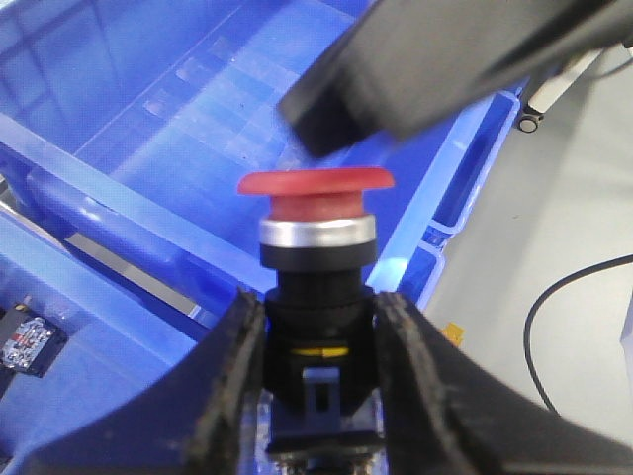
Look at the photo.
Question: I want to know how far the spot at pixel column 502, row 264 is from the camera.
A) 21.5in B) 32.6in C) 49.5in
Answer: C

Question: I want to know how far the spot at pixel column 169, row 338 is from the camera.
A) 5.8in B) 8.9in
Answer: B

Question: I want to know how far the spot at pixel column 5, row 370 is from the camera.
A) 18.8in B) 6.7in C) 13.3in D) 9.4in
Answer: C

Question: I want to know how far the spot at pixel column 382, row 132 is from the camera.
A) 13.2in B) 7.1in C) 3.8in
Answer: C

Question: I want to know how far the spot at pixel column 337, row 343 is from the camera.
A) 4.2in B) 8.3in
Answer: A

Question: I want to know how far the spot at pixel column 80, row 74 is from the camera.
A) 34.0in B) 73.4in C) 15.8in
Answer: C

